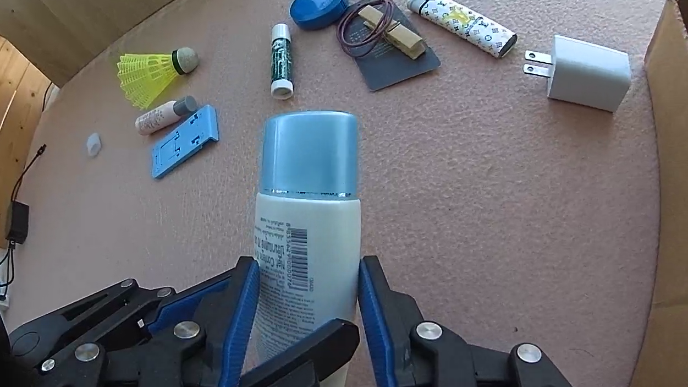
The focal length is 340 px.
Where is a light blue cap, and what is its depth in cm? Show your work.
Pixel: (310, 156)
Opposite edges: (262, 153), (357, 155)
Apparent size = √((357 - 262)² + (155 - 153)²) = 95 px
Physical size ≈ 3.3 cm
Depth = focal length · physical size / apparent size = 340 · 3.3 / 95 = 11.8 cm
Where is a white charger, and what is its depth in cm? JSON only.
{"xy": [585, 72], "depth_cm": 12.2}
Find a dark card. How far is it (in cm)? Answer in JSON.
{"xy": [394, 68], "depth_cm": 21.0}
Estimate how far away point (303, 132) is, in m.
0.111
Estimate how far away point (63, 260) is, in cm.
33.9
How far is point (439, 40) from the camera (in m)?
0.203
